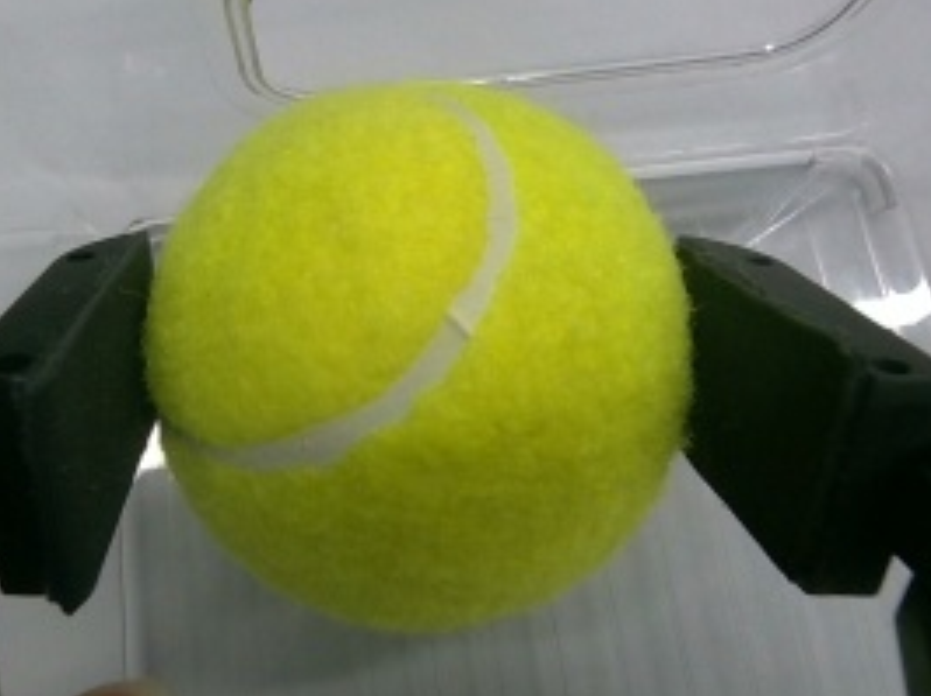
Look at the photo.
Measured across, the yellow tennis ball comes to 0.068 metres.
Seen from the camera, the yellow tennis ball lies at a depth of 0.078 metres.
